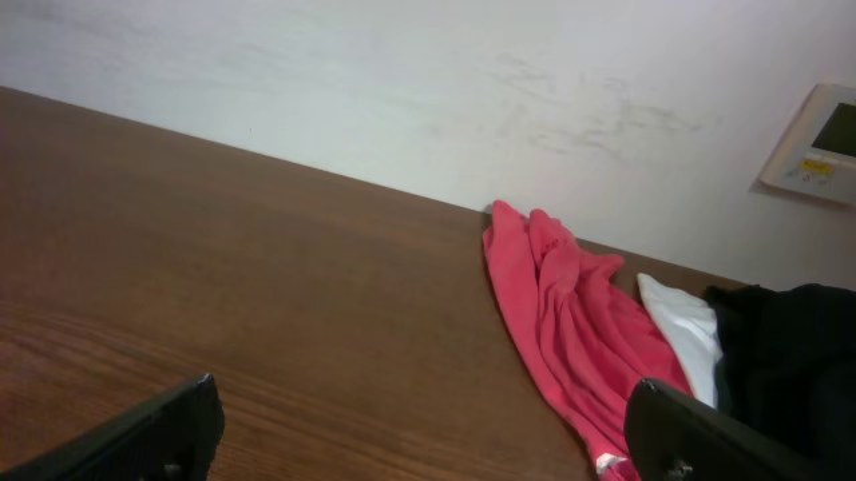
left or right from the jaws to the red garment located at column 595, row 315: right
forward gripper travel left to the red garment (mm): 302
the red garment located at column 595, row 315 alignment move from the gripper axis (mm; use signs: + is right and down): (174, 186)
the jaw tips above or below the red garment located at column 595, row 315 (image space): below
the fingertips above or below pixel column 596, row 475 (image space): above
